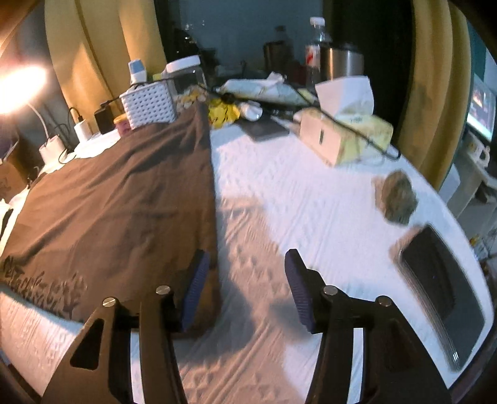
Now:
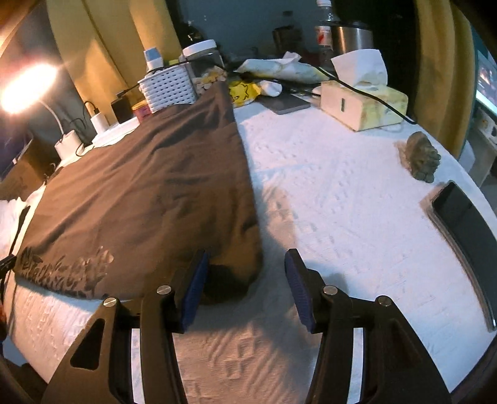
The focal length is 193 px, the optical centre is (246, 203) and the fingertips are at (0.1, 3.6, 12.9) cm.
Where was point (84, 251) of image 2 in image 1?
[62, 271]
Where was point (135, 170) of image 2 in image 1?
[110, 193]
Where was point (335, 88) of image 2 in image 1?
[315, 118]
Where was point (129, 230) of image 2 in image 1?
[101, 260]
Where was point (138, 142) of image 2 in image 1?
[116, 160]
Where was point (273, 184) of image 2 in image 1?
[237, 225]
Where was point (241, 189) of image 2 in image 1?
[206, 228]
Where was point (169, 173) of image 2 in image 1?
[139, 204]
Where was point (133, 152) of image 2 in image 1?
[111, 171]
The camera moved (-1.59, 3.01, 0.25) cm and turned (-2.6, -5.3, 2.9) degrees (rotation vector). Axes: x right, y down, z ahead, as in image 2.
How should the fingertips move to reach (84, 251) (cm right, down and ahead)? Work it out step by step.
Match in image 1: (62, 271)
Lens distortion: too large to triangulate
Depth ≈ 14.9 cm
Right of the camera ≈ -17.6 cm
Down from the camera ≈ 5.3 cm
Offset = (right, down, depth) − fingertips = (-17.6, 5.3, 14.9) − (0.1, 3.6, 12.9) = (-17.7, 1.7, 2.0) cm
If I closed now, would that point be between the fingertips? no
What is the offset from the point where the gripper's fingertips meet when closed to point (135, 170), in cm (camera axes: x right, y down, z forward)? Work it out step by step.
Match in image 1: (110, 193)
Lens distortion: too large to triangulate
Depth ≈ 21.8 cm
Right of the camera ≈ -14.5 cm
Down from the camera ≈ -4.2 cm
Offset = (right, down, depth) − fingertips = (-14.5, -4.2, 21.8) − (0.1, 3.6, 12.9) = (-14.6, -7.8, 8.9) cm
If I closed now, would that point be between the fingertips? no
